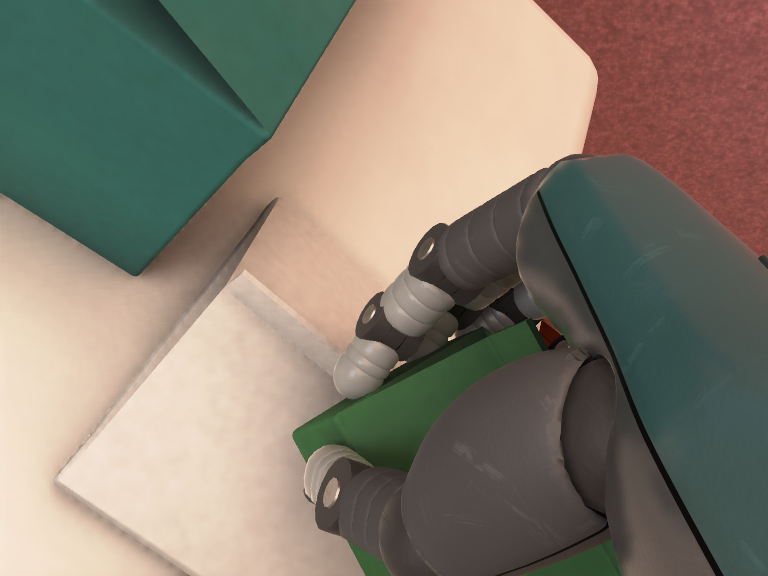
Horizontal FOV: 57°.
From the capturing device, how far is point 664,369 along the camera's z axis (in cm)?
8.6

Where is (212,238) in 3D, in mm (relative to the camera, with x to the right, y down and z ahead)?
(-69, -20, 284)

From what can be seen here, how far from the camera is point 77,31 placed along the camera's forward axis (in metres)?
0.168

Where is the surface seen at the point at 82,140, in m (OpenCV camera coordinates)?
(-0.086, -0.042, 0.202)

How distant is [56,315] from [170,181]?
2.90 inches

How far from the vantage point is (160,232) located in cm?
22.8

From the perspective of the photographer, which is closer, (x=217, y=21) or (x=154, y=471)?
(x=217, y=21)

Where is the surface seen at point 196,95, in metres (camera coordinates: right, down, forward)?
(-0.046, -0.047, 0.172)

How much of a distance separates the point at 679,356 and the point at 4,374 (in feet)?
0.694

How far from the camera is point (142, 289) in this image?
10.25 inches

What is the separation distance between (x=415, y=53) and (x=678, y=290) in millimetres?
326

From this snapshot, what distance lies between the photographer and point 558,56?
18.78 inches

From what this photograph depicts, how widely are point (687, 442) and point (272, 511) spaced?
0.600 ft

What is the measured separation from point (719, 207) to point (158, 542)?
1.024m

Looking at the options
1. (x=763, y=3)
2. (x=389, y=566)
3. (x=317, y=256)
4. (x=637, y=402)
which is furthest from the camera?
(x=763, y=3)

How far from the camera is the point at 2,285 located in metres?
0.234

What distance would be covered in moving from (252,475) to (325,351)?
1.90 inches

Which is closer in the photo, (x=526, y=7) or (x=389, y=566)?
(x=389, y=566)

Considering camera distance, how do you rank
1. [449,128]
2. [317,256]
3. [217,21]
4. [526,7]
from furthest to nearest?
[526,7] → [449,128] → [317,256] → [217,21]

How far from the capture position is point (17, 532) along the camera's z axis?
0.214m

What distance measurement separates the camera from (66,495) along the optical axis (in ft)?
0.738

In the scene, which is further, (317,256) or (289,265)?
(317,256)

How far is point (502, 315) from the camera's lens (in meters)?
0.215
